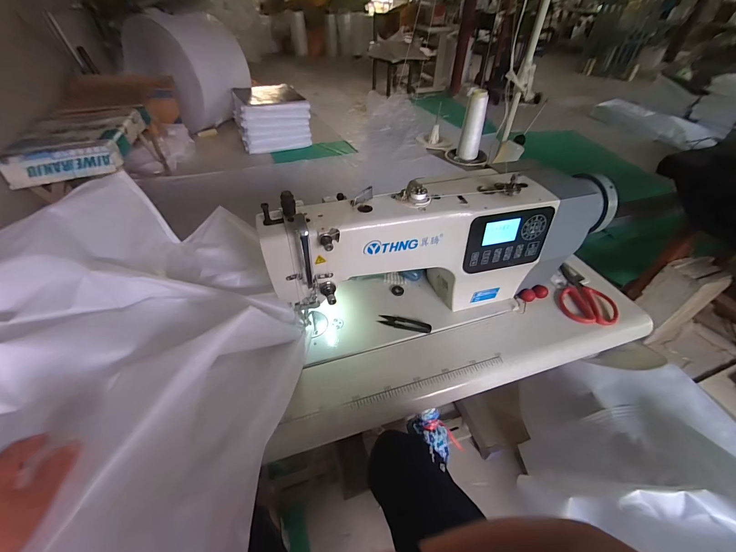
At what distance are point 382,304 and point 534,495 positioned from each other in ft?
1.589

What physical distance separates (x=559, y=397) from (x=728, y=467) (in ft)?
0.949

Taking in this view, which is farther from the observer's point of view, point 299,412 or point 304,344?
point 304,344

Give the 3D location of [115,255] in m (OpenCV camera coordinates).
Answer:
(-0.450, -0.036, 0.561)

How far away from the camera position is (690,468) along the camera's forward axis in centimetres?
64.4

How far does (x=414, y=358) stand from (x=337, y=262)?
21.4cm

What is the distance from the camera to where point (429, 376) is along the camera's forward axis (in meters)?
0.516

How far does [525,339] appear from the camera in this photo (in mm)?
586

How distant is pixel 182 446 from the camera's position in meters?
0.363

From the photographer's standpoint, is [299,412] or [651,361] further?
[651,361]

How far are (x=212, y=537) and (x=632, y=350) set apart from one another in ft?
3.510

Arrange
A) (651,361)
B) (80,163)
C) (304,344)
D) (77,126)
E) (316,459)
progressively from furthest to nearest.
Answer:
(77,126), (80,163), (316,459), (651,361), (304,344)

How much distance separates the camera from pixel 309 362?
523 millimetres

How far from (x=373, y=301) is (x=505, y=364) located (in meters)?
0.262

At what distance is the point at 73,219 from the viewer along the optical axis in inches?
20.65

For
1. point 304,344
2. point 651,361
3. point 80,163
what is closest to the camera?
point 304,344

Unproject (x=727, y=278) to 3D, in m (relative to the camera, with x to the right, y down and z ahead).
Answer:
(1.397, 0.012, 1.224)

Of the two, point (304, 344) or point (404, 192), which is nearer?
point (404, 192)

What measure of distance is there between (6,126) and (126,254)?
1833 millimetres

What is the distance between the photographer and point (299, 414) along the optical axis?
0.466 m

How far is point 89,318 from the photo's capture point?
479 millimetres

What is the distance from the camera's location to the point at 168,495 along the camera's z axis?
347 mm

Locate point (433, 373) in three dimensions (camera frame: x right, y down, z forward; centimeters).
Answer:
(10.8, 16.1, 51.8)
